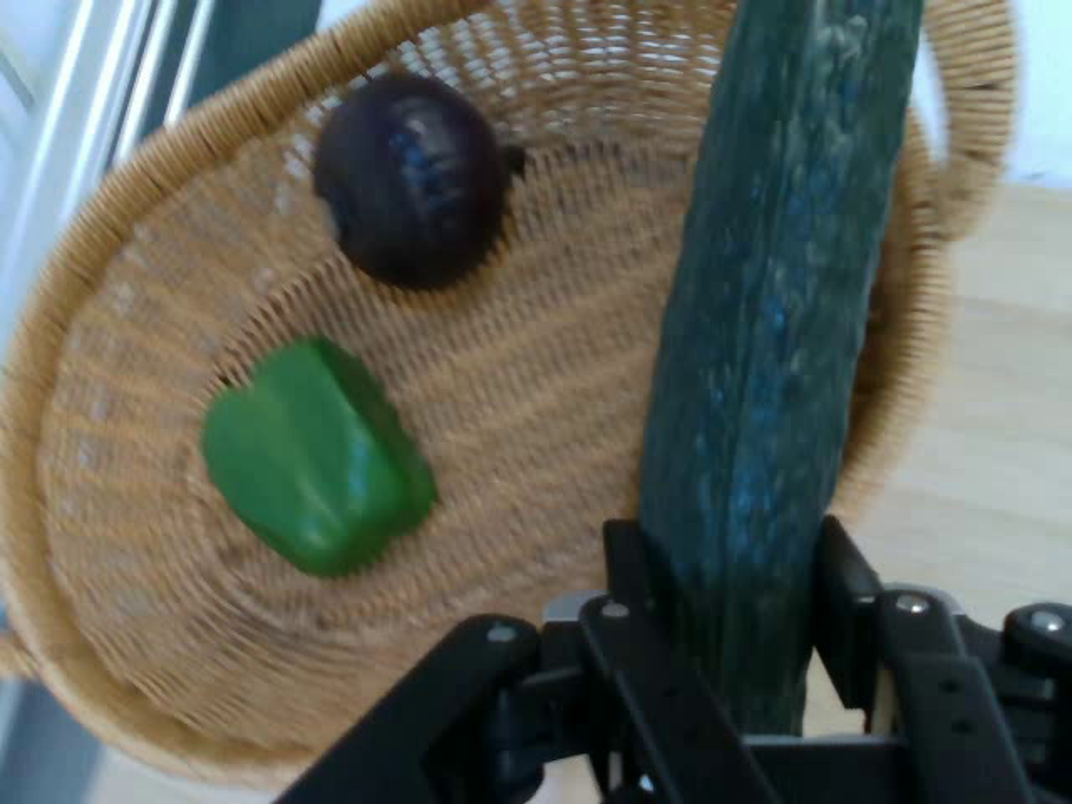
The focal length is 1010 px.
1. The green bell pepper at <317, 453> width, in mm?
72 mm wide.
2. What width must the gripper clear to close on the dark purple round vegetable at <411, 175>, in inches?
Around 2.9 in, I'd say.
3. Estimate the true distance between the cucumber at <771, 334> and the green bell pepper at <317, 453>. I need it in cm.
About 23.1 cm, straight-line.
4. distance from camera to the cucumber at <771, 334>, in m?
Estimated at 0.157 m.
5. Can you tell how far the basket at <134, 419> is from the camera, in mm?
That's 437 mm.
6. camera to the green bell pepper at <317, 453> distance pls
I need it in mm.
Maybe 357 mm.
